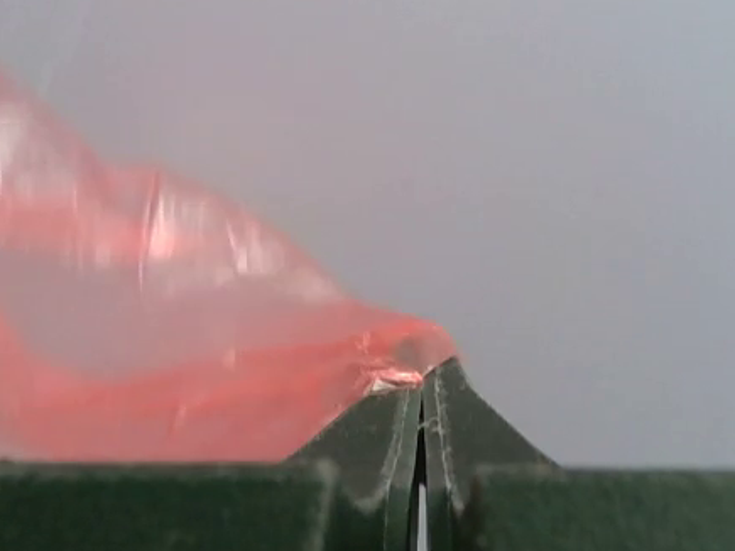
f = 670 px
**What's the camera depth reading for the spot at (710, 501)? Reply in plain English.**
Looks like 3.2 centimetres.

**Less than 5 centimetres between the lens and the spot at (734, 480)?**
yep

**Work out how far the spot at (76, 518) is from the camera's viewpoint. Reply in plain English.**
It's roughly 3.4 centimetres from the lens.

**What's the depth of the spot at (161, 523) in this frame? Reply in plain English.**
About 3.4 centimetres from the camera.

